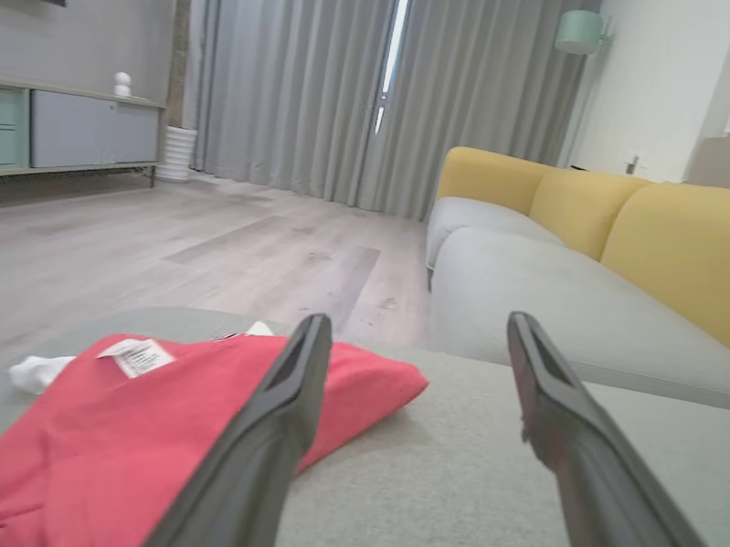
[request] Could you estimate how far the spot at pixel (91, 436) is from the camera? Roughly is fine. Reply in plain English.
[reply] In camera coordinates, the spot at pixel (91, 436) has a depth of 0.3m.
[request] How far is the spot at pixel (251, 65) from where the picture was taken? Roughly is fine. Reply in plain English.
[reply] The camera is separated from the spot at pixel (251, 65) by 3.7m.
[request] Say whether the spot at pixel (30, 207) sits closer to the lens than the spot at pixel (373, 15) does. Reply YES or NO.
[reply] YES
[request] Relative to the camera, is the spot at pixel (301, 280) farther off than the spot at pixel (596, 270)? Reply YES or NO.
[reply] YES
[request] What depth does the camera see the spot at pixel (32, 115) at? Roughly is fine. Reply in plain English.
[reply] The spot at pixel (32, 115) is at a depth of 1.9m.
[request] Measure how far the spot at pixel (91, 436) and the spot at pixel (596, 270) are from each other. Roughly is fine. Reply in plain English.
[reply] The spot at pixel (596, 270) lies at a distance from the spot at pixel (91, 436) of about 1.3m.
